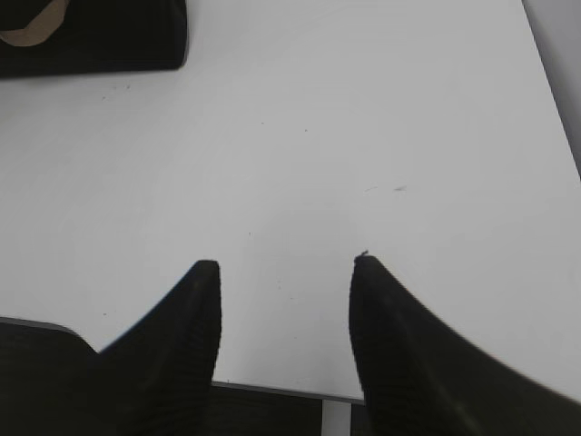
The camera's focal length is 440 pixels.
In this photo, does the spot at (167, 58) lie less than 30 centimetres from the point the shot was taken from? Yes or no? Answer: No.
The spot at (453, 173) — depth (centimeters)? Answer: Looks like 39.2 centimetres.
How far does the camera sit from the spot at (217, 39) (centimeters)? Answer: 46.9 centimetres or so.
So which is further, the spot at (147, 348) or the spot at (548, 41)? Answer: The spot at (548, 41) is further away.
